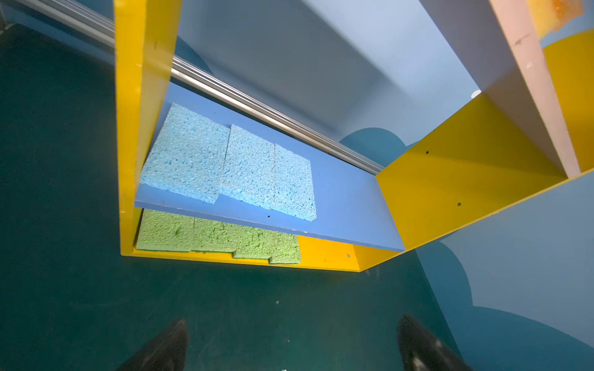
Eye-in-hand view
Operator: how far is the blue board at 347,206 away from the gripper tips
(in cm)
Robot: 33 centimetres.
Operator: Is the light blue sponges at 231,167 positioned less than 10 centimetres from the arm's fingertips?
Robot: Nope.
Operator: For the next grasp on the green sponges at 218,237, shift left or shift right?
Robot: Left.
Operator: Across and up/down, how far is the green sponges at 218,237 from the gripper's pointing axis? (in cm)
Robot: Left: 12 centimetres; down: 11 centimetres.
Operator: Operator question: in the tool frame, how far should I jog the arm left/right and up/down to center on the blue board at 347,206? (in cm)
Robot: Right: 11 centimetres; down: 10 centimetres.
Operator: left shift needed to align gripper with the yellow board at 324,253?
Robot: Nope.
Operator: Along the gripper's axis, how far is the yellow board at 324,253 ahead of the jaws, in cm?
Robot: 33 centimetres.
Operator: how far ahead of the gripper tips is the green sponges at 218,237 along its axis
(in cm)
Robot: 22 centimetres.
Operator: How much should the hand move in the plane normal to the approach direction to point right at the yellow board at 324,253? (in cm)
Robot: Right: 8 centimetres; down: 23 centimetres.
